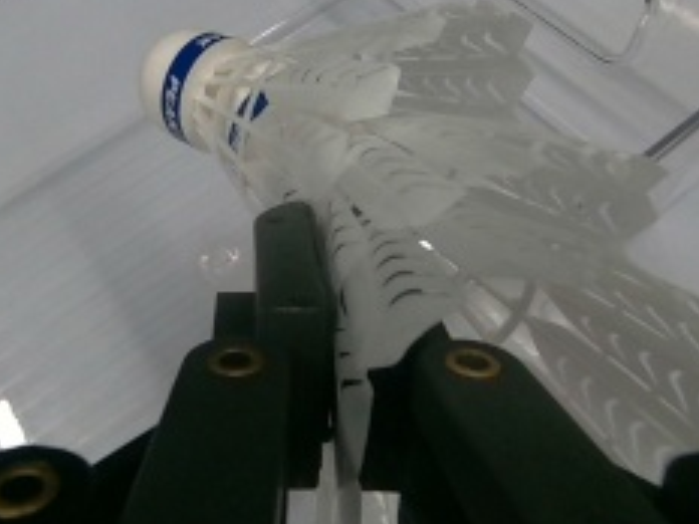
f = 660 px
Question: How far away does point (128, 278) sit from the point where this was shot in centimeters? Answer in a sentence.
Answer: It's 21.9 centimeters away.

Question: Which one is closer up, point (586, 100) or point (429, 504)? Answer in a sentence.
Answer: I'd say point (429, 504).

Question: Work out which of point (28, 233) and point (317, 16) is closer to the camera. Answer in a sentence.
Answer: It looks like point (28, 233) is nearer.

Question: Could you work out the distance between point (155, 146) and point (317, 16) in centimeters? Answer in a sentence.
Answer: They're about 9.0 centimeters apart.

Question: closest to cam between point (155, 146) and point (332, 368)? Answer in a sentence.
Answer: Point (332, 368) is closest.

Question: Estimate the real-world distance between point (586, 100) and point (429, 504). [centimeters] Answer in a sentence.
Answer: I get 21.1 centimeters.

